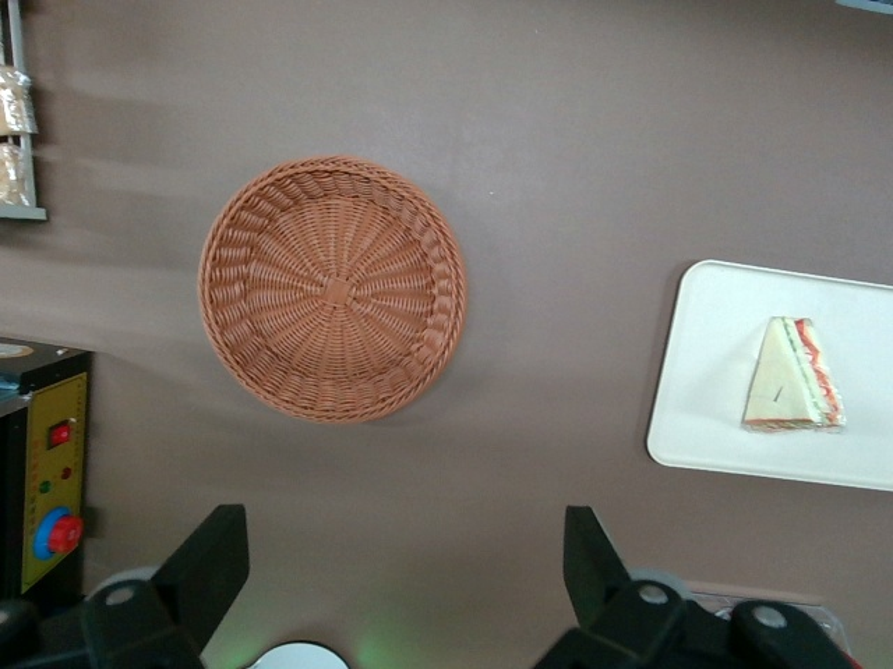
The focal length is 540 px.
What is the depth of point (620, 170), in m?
0.633
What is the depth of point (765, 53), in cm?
61.6
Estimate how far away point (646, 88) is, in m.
0.618
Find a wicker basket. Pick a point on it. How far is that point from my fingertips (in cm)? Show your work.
Where the fingertips would meet: at (410, 515), depth: about 16.3 cm
Wicker basket: at (332, 275), depth: about 62.9 cm
Ahead = object depth - fingertip depth = 62.9 - 16.3 = 46.6 cm
Right of the fingertips: about -12.4 cm
Down from the fingertips: about -13.0 cm
Straight-line distance = sqrt(ahead^2 + right^2 + down^2) = sqrt(46.6^2 + (-12.4)^2 + (-13.0)^2) = 49.9 cm
